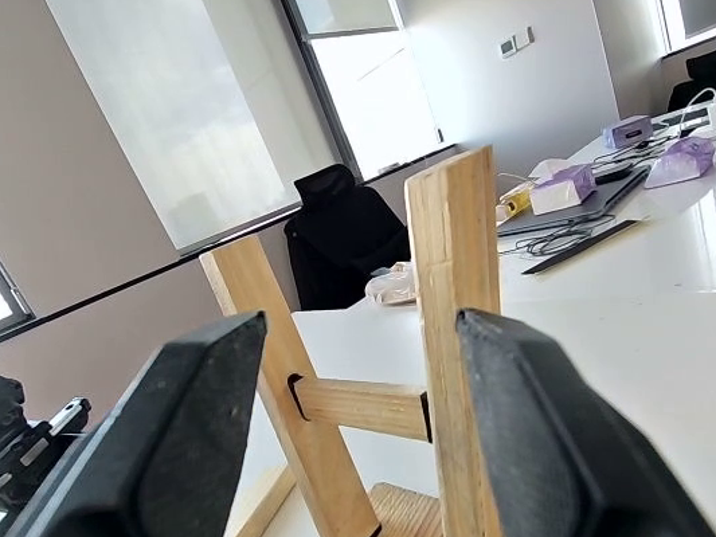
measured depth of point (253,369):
93 millimetres
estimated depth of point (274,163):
1895 millimetres
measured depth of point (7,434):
244 millimetres
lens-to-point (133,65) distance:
1581 millimetres
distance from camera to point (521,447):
66 millimetres
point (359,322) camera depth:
743 millimetres
